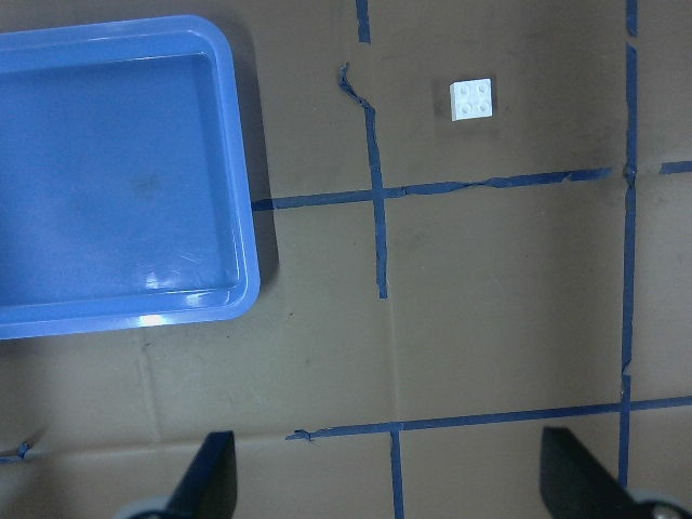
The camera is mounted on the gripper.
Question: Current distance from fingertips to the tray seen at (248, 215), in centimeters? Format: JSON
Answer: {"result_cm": 32.3}

